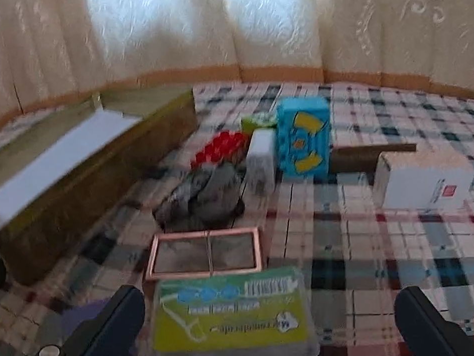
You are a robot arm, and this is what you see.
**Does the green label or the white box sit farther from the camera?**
the white box

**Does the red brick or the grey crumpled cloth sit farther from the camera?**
the red brick

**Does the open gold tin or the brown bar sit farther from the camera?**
the brown bar

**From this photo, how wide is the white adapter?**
0.024 m

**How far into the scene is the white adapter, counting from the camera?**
0.236 m

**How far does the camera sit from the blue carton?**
0.252 m

